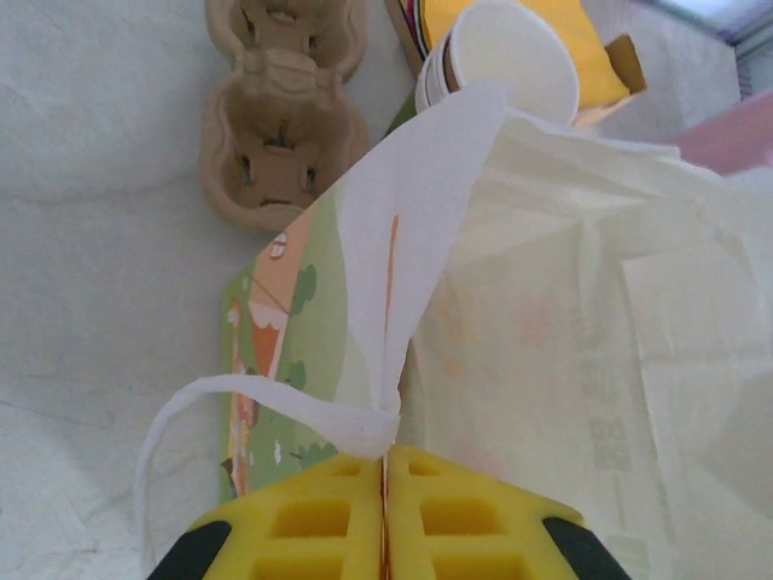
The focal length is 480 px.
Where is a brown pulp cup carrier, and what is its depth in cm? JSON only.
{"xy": [283, 132], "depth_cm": 33.0}
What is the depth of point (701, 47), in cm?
60.5
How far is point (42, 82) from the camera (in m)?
0.30
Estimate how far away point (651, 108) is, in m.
0.54
